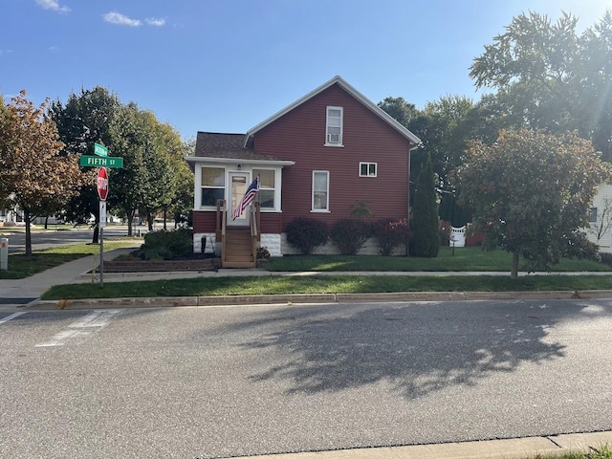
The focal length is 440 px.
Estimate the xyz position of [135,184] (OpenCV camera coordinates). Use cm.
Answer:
(-868, -231, 2252)

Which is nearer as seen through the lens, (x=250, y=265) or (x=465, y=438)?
(x=465, y=438)

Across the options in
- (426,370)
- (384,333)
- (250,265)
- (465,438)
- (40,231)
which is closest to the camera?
(465,438)

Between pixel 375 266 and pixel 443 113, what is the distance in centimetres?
3358

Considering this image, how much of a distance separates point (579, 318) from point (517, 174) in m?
4.01

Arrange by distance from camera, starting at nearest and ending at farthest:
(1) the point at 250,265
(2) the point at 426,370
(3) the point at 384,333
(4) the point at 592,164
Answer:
(2) the point at 426,370
(3) the point at 384,333
(4) the point at 592,164
(1) the point at 250,265

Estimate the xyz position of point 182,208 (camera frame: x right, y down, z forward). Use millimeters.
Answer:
(-12275, -2038, 43875)

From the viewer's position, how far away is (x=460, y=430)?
3.82m

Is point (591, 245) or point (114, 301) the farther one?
point (591, 245)

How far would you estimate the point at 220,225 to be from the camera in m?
16.7

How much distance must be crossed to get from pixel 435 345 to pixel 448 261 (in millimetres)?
10363

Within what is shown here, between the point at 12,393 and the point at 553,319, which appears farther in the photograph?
the point at 553,319

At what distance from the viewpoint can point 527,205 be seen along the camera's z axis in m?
11.0

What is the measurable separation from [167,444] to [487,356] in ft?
14.4

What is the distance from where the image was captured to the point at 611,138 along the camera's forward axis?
24.8 m

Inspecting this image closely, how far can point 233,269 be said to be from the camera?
14.0 m

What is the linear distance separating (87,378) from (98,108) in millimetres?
20929

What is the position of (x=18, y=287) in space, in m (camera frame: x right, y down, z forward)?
(-6.99, 1.41, 10.77)

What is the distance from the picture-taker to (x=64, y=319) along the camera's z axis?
314 inches

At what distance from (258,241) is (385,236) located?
18.2 feet

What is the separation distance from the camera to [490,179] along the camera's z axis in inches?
455

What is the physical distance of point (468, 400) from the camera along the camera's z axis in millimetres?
4492

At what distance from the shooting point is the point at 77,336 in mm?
6809
